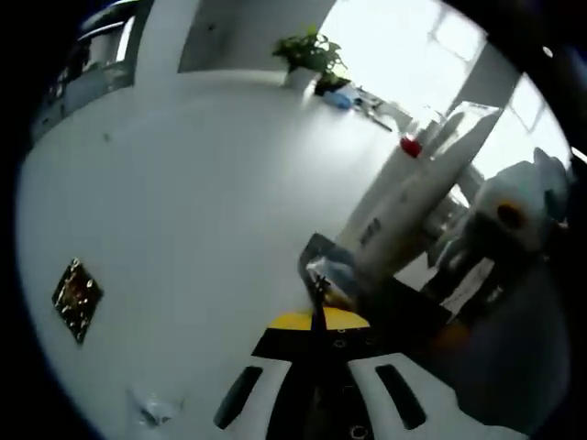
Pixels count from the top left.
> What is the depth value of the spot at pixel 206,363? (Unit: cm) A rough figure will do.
It's about 9 centimetres away.
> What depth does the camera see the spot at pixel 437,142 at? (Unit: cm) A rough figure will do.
The camera is 11 centimetres from the spot at pixel 437,142.
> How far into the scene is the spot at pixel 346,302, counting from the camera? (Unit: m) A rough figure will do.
Depth: 0.13 metres.
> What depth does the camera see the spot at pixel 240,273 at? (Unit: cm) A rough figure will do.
Around 15 centimetres.
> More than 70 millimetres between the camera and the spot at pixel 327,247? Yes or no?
yes
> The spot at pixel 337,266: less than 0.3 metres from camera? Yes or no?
yes
